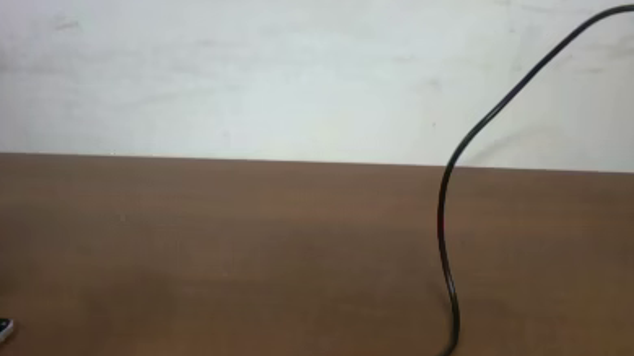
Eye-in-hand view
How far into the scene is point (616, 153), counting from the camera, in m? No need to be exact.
It's roughly 0.55 metres from the lens.
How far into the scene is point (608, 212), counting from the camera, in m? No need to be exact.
It's roughly 0.48 metres from the lens.
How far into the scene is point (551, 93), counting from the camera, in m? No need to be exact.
It's roughly 0.55 metres from the lens.
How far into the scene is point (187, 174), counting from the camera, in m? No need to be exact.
It's roughly 0.67 metres from the lens.
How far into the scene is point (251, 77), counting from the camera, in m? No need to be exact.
It's roughly 0.65 metres from the lens.
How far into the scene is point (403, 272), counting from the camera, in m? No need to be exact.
It's roughly 0.43 metres from the lens.
